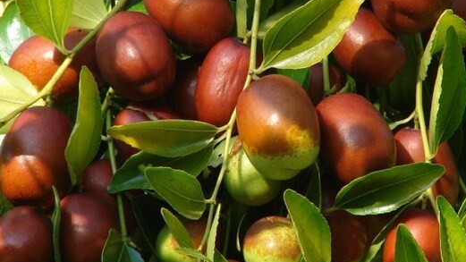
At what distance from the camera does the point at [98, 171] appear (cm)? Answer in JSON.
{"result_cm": 41.0}

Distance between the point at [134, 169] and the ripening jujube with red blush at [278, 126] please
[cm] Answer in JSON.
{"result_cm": 4.6}

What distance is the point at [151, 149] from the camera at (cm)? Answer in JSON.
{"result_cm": 39.6}

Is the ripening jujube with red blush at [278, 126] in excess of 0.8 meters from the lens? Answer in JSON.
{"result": false}

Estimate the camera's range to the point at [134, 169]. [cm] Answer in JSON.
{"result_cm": 40.1}

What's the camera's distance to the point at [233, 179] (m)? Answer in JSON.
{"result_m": 0.399}

